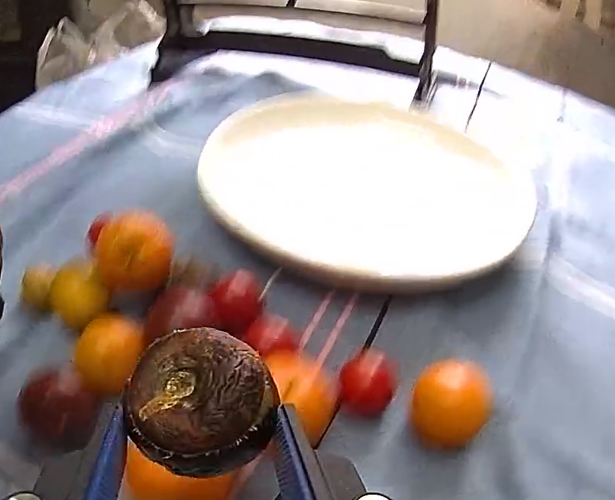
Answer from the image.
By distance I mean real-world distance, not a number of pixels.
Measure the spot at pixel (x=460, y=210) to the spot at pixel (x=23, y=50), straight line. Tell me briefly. ~166.2 cm
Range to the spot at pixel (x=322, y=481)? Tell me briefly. Looks like 8.5 cm.
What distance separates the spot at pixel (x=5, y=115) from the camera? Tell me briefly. 48.5 cm, roughly.
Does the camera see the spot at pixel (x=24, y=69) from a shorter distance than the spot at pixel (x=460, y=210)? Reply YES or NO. NO.
